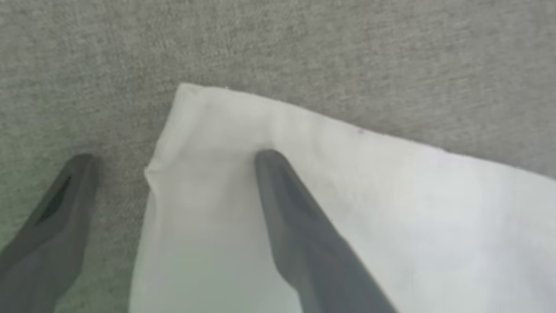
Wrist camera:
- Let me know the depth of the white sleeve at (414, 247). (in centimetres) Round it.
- 13 centimetres
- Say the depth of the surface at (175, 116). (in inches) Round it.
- 4 inches
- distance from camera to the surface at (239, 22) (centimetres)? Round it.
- 10 centimetres
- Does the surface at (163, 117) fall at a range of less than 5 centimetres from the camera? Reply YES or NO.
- NO
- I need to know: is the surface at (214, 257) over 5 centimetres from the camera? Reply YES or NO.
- YES
